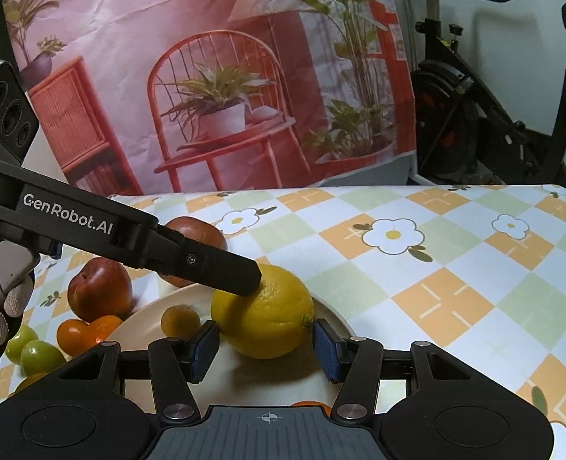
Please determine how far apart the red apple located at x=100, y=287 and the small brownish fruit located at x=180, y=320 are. Around 8.7 cm
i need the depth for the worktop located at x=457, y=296 Around 17.7 cm
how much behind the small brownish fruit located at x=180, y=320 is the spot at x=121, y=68 Around 45.4 cm
